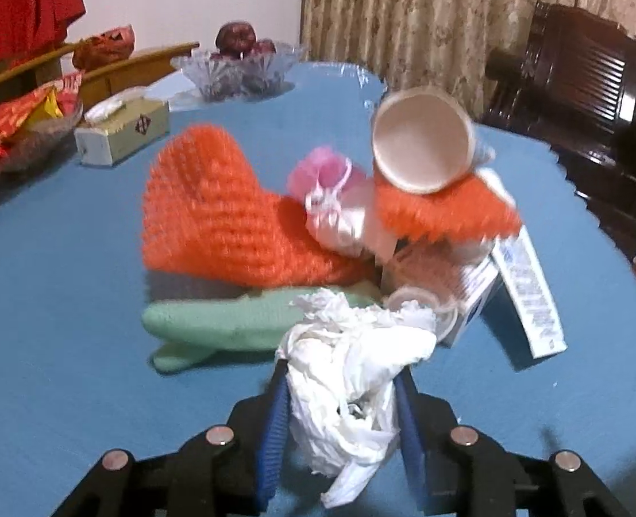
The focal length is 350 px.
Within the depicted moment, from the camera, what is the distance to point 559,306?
0.210 m

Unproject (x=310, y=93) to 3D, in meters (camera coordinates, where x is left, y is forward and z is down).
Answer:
(0.018, 0.626, -0.316)

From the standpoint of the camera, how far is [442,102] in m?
0.149

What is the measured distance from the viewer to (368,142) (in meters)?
0.413

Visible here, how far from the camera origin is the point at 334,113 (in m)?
0.511

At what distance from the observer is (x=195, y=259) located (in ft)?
0.514

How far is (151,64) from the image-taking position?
1.109 meters

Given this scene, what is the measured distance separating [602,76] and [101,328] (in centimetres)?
202.6

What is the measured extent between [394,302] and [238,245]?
0.077 metres

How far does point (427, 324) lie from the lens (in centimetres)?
12.2

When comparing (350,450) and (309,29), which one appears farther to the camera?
(309,29)

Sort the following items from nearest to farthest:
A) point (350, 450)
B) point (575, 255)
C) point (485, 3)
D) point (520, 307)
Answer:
point (350, 450), point (520, 307), point (575, 255), point (485, 3)

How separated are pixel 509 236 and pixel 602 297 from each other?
0.169 m

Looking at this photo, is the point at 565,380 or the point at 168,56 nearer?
the point at 565,380

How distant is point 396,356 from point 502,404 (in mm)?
103

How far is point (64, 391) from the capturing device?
158 mm

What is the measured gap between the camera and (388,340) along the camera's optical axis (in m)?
0.105

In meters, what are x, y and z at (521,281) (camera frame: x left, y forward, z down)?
(-0.126, 0.193, 0.013)

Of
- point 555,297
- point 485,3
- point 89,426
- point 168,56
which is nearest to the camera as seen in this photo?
point 89,426

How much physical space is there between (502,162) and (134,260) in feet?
1.374

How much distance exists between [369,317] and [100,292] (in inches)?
8.06

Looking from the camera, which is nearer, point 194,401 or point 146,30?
point 194,401

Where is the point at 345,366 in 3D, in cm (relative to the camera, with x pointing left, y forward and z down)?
(-0.8, 10.4, 3.2)
